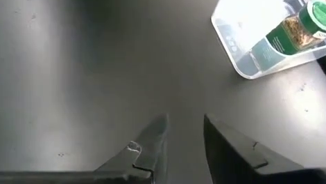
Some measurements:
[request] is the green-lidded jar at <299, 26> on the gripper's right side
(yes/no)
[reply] yes
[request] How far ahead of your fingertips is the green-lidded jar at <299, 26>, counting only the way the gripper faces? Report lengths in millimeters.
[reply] 175
